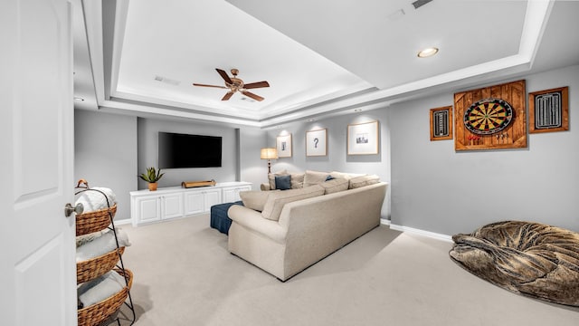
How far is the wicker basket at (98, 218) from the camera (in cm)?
138.9
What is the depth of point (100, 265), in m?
1.416
